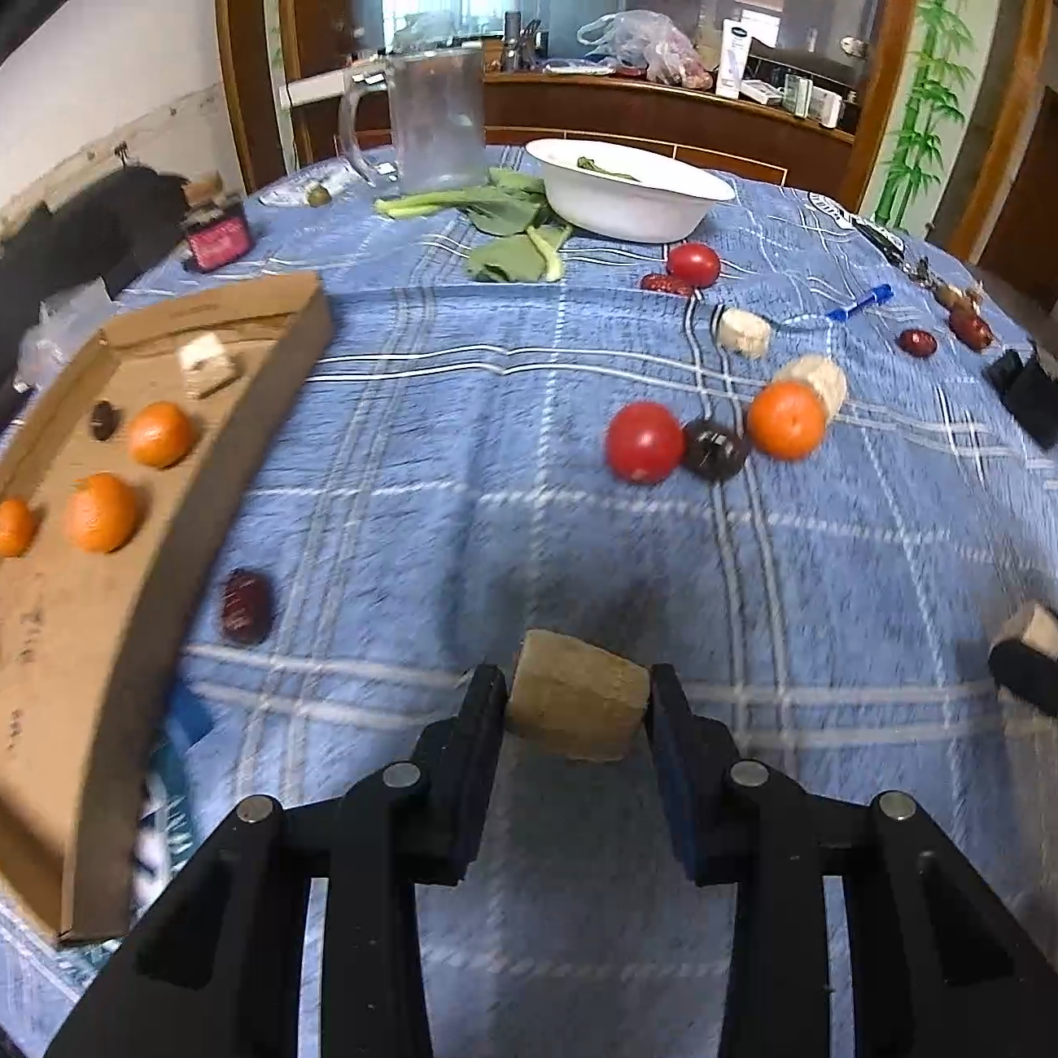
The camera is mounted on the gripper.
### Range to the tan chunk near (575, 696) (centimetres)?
10.5

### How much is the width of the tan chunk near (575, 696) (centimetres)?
3.0

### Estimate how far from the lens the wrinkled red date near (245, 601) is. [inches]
5.5

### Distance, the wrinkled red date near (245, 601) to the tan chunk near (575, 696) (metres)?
0.115

